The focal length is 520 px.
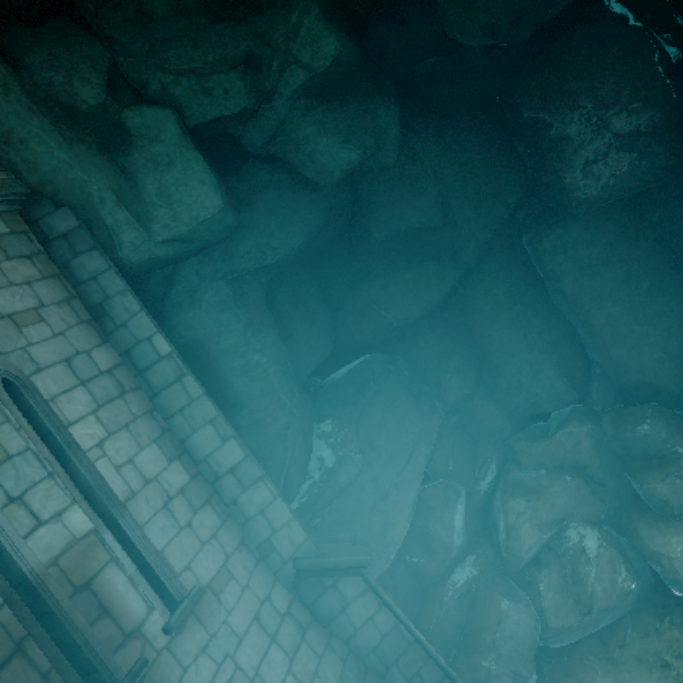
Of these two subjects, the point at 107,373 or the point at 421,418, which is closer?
the point at 107,373

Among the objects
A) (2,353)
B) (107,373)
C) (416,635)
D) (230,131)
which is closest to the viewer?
(2,353)

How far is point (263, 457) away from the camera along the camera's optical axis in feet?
27.1

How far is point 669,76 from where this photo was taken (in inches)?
453

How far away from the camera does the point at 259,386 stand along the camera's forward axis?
807 centimetres

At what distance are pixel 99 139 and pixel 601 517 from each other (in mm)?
14140

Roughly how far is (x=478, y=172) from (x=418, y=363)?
509 cm

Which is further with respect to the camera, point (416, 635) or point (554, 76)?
point (554, 76)

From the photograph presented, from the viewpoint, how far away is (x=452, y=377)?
13769mm

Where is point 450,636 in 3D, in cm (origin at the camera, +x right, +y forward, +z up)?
(273, 1329, -726)

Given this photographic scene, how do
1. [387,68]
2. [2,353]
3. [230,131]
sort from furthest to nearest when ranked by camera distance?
[387,68], [230,131], [2,353]

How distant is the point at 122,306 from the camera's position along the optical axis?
6.63 meters

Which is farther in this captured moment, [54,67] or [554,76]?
[554,76]

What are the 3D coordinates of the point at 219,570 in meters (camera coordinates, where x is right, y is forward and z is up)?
(-1.39, 6.13, -2.59)

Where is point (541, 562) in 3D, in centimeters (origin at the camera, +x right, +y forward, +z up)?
(514, 1357, -561)

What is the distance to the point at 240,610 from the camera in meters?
6.09

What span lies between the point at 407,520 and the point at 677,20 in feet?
44.1

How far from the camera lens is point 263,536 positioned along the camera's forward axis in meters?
6.76

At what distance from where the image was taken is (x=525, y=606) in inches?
510

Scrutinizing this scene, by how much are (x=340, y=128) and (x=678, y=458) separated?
37.1 feet

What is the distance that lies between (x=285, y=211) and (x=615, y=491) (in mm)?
11462

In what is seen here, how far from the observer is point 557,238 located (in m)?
12.5

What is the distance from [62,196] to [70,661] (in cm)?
509
